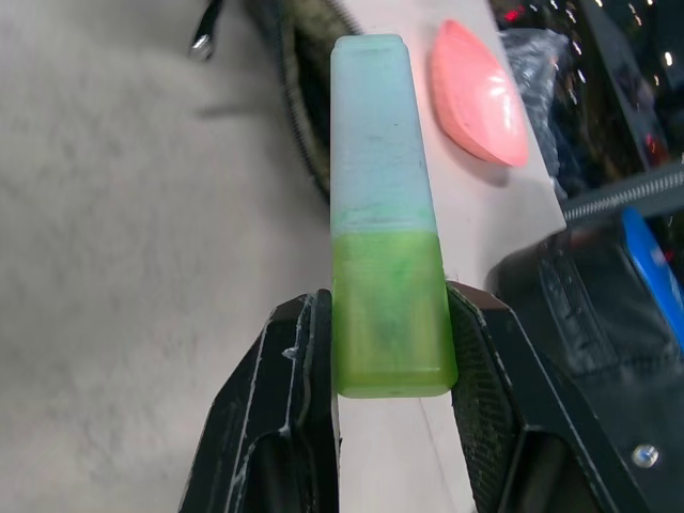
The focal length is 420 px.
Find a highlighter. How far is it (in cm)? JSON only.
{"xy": [383, 213], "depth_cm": 10.0}
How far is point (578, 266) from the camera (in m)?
0.304
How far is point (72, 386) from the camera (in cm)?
15.2
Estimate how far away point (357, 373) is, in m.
0.082
